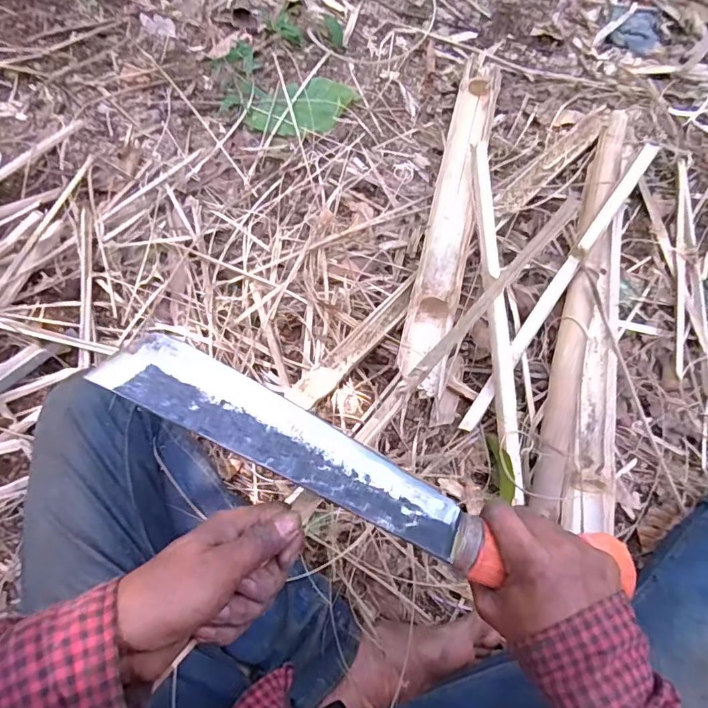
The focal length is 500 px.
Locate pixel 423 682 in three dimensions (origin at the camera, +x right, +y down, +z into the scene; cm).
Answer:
(6.5, 30.4, 46.2)

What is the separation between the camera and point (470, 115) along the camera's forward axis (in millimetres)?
761

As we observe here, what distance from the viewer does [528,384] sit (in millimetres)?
637

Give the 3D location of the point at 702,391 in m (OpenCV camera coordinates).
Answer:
(0.459, 0.050, 0.658)

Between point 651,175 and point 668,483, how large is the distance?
18.61 inches

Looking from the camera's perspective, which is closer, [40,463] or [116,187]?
[40,463]

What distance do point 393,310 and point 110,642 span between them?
0.478 m

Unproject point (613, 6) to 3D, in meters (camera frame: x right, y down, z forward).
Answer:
(0.490, -0.657, 0.945)

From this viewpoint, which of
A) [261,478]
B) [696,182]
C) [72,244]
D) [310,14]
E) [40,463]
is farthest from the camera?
[310,14]

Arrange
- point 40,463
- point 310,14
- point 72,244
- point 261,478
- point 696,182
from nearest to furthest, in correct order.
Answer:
1. point 40,463
2. point 261,478
3. point 72,244
4. point 696,182
5. point 310,14

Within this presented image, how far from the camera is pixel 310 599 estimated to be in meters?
0.488

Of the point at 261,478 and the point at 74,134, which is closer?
the point at 261,478

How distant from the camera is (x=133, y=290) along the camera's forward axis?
0.656 m

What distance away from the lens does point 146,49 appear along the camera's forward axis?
851 millimetres

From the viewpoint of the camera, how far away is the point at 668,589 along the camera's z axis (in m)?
0.481

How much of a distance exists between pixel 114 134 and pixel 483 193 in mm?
574

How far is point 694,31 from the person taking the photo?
917 mm

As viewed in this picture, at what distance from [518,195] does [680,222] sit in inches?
9.41

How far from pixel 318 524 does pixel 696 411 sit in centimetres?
50.5

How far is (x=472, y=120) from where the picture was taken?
2.481 feet

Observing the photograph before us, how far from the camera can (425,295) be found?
1.970ft

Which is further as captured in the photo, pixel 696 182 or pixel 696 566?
pixel 696 182

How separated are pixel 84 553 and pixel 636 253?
2.505 ft
